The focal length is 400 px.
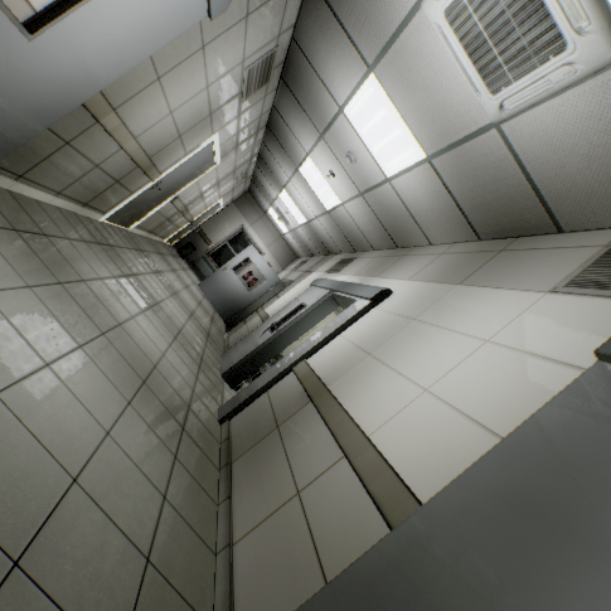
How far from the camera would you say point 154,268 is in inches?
283

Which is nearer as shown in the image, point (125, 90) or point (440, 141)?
point (125, 90)

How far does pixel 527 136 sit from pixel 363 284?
305cm

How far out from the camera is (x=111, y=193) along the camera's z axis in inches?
203

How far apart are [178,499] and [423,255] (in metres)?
3.88

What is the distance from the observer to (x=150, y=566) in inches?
71.7

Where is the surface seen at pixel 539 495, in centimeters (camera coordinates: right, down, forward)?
(80, 65, 146)

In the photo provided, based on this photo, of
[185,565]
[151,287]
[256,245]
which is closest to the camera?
[185,565]

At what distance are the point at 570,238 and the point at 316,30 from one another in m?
3.13

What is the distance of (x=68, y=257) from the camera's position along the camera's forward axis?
11.6ft

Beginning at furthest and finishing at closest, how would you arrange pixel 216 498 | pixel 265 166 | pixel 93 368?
pixel 265 166 > pixel 216 498 > pixel 93 368

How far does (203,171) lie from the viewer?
24.3 ft

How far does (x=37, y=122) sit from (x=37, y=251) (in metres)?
0.94

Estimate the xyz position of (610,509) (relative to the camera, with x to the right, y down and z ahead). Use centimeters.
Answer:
(91, 61, 129)

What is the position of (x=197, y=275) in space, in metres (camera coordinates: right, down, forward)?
(-3.93, -1.11, 14.26)

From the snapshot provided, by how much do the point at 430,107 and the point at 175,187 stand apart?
492 cm

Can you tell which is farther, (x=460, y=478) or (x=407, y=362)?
(x=407, y=362)

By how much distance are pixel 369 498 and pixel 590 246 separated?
222 cm

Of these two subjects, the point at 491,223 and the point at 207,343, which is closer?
the point at 491,223

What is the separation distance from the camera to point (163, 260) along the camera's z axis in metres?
9.02

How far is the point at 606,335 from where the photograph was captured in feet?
6.65

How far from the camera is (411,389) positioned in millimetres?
2670

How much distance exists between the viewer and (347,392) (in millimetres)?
3199
